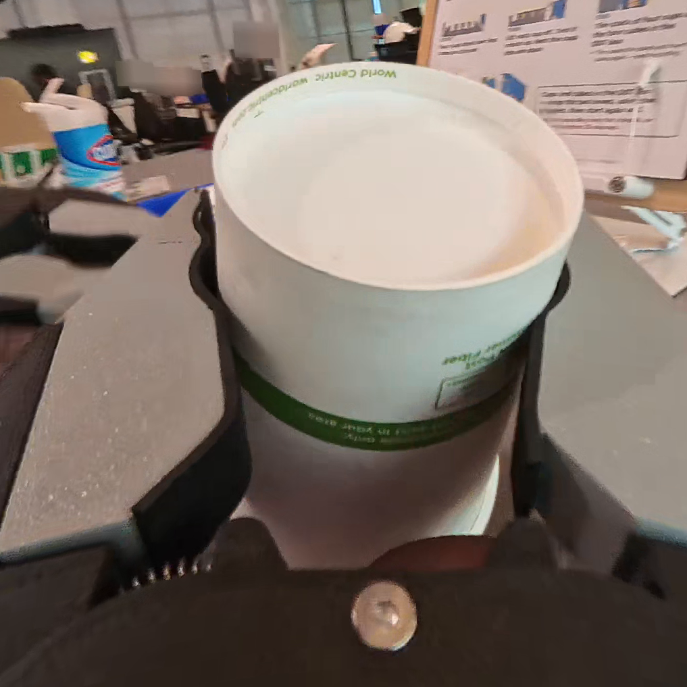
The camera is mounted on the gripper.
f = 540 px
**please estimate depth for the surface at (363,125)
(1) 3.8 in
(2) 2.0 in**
1

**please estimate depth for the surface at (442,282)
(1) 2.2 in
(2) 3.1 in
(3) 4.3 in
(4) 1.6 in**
2

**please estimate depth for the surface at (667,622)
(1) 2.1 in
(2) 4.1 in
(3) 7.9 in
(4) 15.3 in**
1

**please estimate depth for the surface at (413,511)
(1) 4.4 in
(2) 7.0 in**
1

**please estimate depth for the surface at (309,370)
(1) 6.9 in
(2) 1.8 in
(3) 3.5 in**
3

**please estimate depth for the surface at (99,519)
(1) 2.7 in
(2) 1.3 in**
1

